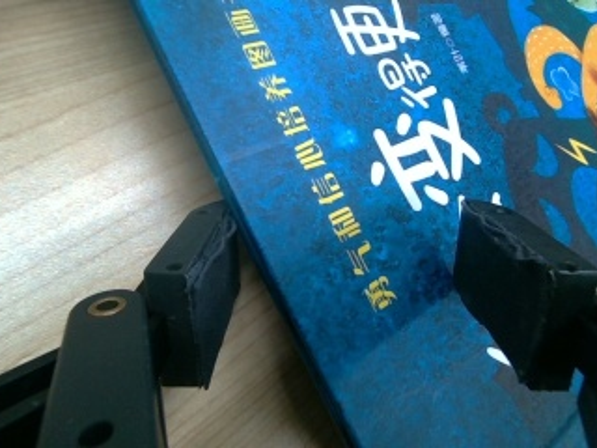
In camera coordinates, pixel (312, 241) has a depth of 3.7 inches.
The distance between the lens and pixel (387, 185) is 4.1 inches.
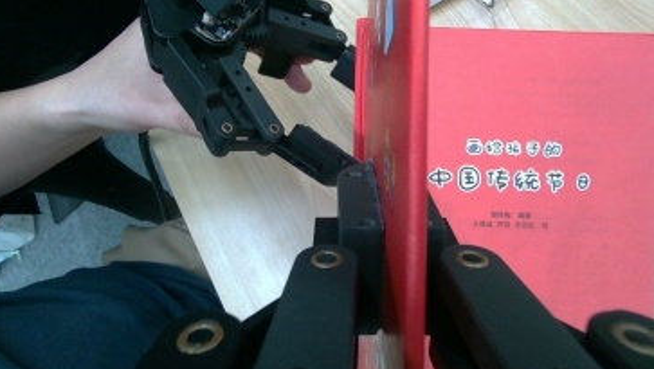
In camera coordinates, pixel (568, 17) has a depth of 11.3 inches.
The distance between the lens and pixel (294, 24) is 8.4 inches.
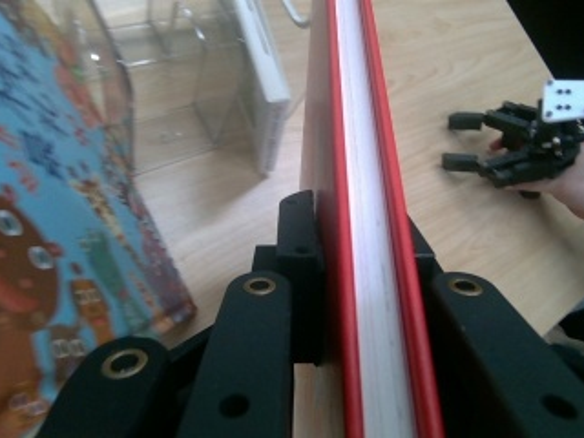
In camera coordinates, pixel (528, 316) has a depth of 18.0 inches.
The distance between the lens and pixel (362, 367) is 2.5 inches.
